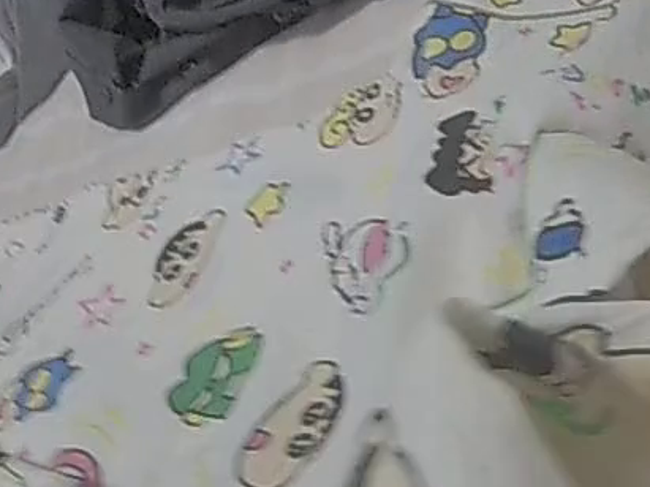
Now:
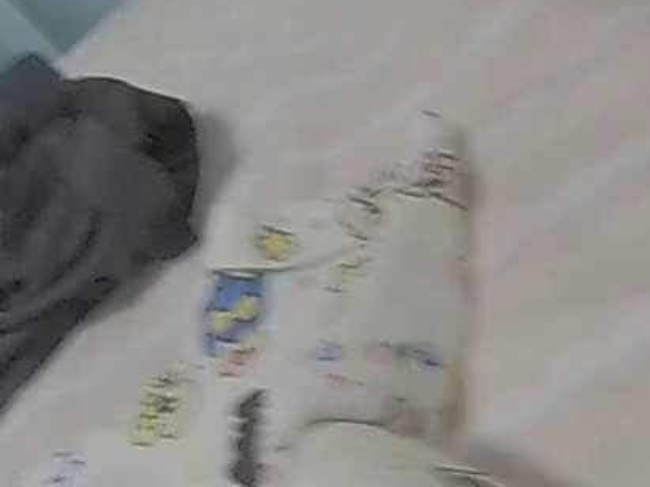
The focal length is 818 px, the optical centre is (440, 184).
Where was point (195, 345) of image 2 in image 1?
[403, 65]
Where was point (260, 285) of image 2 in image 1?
[480, 24]
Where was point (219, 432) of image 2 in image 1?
[417, 143]
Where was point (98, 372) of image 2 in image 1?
[282, 83]
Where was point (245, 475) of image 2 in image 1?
[441, 182]
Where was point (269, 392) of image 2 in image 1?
[480, 113]
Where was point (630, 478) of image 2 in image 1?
out of view
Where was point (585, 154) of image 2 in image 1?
out of view
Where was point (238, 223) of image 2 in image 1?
out of view
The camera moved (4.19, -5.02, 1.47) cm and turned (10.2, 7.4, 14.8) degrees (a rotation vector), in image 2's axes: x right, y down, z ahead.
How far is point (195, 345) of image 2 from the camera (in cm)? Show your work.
Match in image 1: (403, 65)
Lens distortion: too large to triangulate
Depth by eye ~ 37.0 cm
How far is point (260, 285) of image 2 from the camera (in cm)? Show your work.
Match in image 1: (480, 24)
Lens distortion: small
Corrected for the turn = (480, 24) rotated by (-10.2, -7.4, -14.8) degrees = (352, 179)
Disparity in y = 179 - 285 = -106 px
Pixels from centre = 179 - 184 = -5 px
Depth = (focal length * move down - pixels from centre * move ahead) / disparity = (818 * (-5.02) - (-5) * 1.47) / (-106) = (-4106.36 - (-7.35)) / (-106) = -4099.01 / (-106) = 38.7 cm
